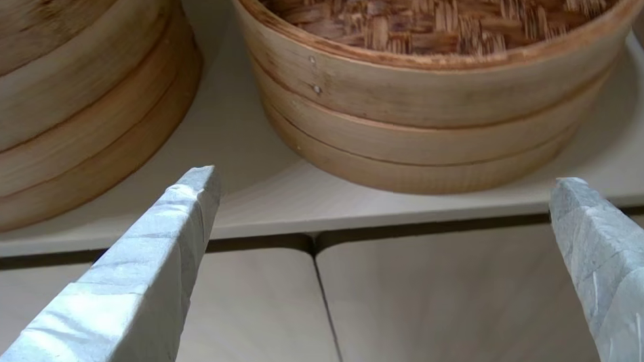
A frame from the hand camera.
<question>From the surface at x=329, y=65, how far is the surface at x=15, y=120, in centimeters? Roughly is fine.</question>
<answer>~18 cm.</answer>
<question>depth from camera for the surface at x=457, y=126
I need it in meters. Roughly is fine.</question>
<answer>~0.26 m.</answer>
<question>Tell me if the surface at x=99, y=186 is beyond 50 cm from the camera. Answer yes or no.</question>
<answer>No.</answer>
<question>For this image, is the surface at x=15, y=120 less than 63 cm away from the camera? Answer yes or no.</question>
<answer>Yes.</answer>
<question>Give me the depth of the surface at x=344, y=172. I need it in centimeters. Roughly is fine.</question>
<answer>~32 cm.</answer>
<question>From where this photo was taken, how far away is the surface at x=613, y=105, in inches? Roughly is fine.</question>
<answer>~13 in.</answer>
